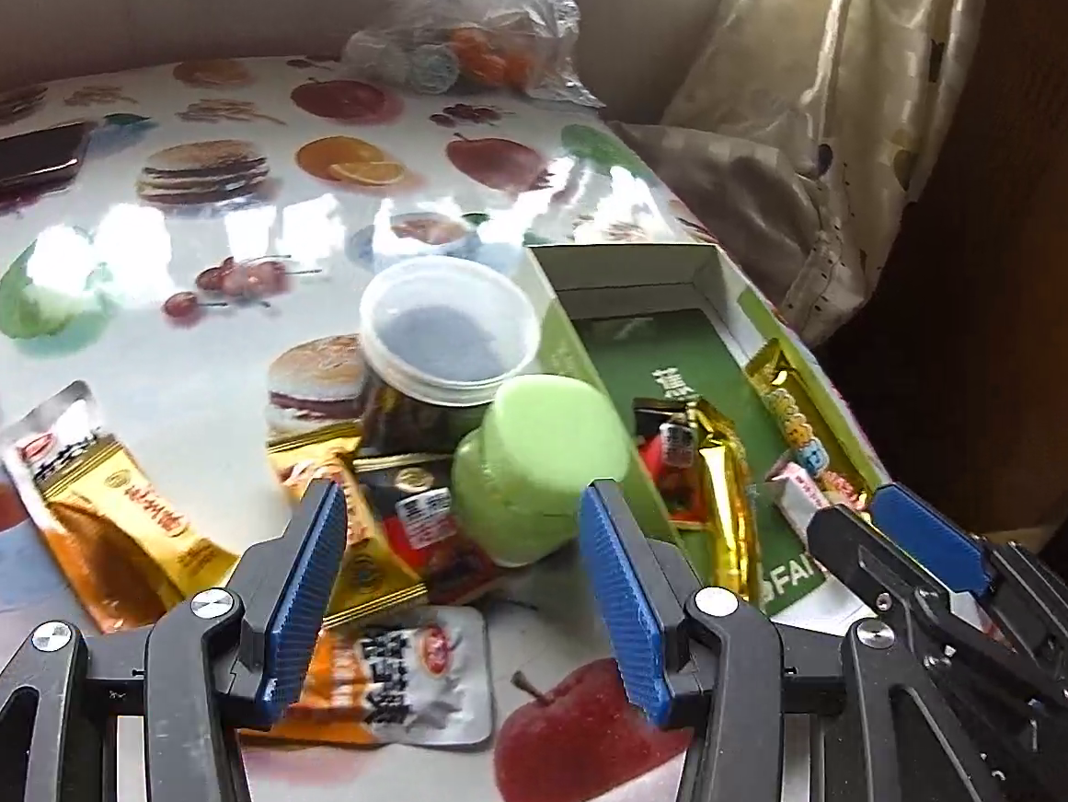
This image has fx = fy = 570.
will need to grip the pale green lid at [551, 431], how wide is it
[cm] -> 5.2 centimeters
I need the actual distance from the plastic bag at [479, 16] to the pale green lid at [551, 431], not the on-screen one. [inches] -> 16.0 inches
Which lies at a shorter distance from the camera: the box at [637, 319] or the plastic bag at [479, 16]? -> the box
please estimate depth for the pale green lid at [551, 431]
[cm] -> 18.5 centimeters
